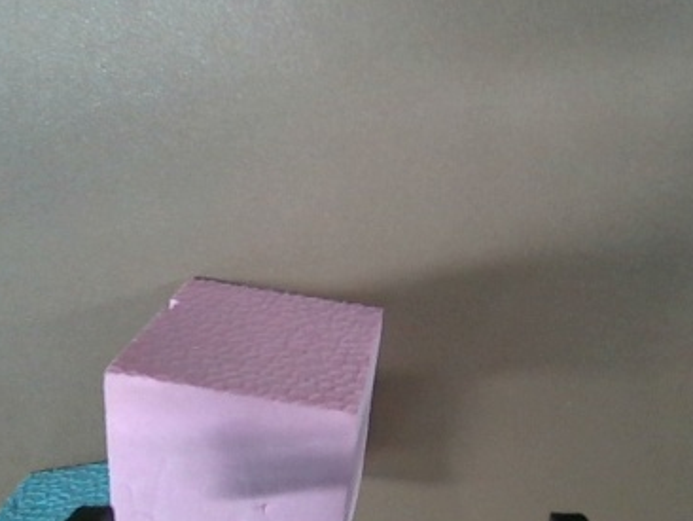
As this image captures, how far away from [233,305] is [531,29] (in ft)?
0.36

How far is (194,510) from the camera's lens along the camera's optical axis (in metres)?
0.18

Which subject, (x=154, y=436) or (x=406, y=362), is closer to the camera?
(x=154, y=436)

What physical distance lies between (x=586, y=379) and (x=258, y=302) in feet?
0.34

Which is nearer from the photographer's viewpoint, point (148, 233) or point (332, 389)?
point (332, 389)

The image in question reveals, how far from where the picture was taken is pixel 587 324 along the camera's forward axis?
0.705 ft

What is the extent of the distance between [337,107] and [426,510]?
0.450ft

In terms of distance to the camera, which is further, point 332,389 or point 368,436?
point 368,436

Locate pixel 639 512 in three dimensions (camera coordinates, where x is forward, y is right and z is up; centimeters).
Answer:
(23.6, 9.7, -8.3)

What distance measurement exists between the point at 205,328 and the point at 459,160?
8.3cm

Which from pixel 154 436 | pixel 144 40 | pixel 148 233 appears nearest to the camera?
pixel 154 436

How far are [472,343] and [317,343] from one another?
0.05 metres

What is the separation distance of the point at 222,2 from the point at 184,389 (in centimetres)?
10.1

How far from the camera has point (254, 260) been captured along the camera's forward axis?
22.1cm

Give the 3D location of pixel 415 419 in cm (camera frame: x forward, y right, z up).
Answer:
(23.4, 2.2, -5.1)

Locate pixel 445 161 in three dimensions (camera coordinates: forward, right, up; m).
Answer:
(0.203, 0.028, 0.027)

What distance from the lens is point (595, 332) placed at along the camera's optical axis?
0.706 feet

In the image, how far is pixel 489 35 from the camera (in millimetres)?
190

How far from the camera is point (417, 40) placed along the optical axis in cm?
19.3

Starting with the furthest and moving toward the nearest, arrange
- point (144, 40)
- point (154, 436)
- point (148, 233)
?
point (148, 233), point (144, 40), point (154, 436)

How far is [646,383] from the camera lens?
219mm

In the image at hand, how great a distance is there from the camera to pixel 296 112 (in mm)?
204

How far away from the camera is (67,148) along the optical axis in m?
0.22
